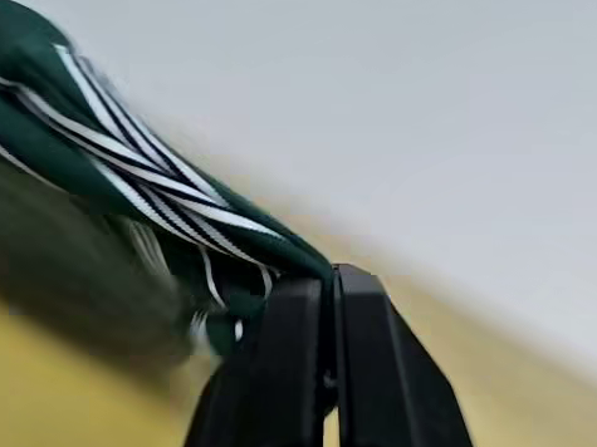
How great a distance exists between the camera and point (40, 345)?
7.89 inches

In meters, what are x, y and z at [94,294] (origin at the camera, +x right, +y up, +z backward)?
(-0.111, -0.039, -0.219)

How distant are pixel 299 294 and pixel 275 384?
0.067ft

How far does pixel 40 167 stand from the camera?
100mm

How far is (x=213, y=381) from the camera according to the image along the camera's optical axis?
0.068 metres

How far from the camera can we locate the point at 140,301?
21.8 centimetres

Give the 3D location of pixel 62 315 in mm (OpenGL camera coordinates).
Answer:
(-125, -49, -212)

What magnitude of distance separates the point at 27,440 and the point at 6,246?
0.331 ft

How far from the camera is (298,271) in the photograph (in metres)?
0.085

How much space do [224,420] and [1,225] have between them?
0.714 ft

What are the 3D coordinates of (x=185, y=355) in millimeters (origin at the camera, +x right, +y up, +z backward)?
(-62, -74, -215)

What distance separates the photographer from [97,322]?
0.713 feet

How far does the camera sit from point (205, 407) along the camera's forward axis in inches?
2.48

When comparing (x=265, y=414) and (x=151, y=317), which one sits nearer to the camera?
(x=265, y=414)

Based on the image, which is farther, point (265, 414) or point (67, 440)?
point (67, 440)

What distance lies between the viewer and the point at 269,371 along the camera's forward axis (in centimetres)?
6.3

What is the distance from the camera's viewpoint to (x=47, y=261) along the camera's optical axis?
0.708 ft

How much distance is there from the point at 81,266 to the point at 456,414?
21.2cm

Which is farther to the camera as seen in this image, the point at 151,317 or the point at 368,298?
the point at 151,317
